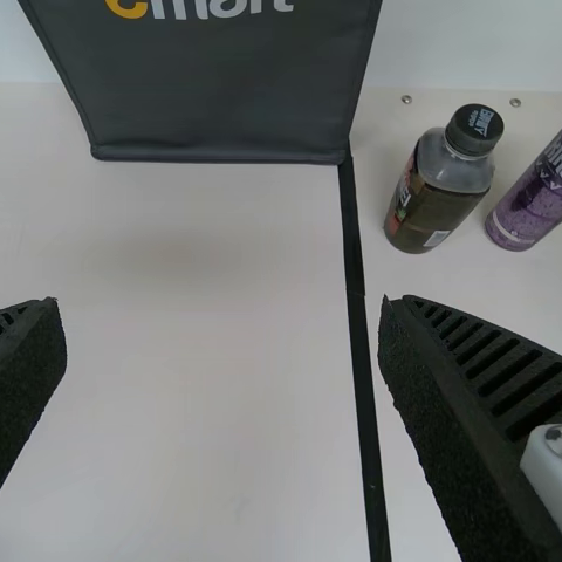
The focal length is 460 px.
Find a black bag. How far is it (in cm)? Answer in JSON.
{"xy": [200, 81], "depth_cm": 44.6}
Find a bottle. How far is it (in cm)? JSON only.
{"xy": [447, 175], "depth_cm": 38.2}
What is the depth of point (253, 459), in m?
0.405
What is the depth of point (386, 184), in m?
0.536
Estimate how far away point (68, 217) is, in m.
0.507
